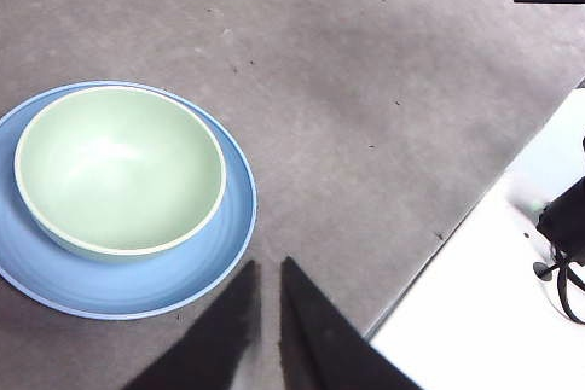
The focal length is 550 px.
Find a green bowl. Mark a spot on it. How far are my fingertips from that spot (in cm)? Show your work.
Where the fingertips would meet: pixel (275, 276), depth ≈ 12.3 cm
Green bowl: pixel (121, 168), depth ≈ 43.1 cm
Forward = object depth - fingertip depth = 43.1 - 12.3 = 30.8 cm
Right of the fingertips ≈ -11.9 cm
Down from the fingertips ≈ -1.1 cm
Total distance = sqrt(forward^2 + right^2 + down^2) = sqrt(30.8^2 + (-11.9)^2 + (-1.1)^2) = 33.0 cm
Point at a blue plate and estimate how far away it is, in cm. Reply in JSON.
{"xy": [81, 287], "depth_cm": 36.3}
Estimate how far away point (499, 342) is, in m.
0.452
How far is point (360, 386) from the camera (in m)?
0.074
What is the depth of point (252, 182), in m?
0.448
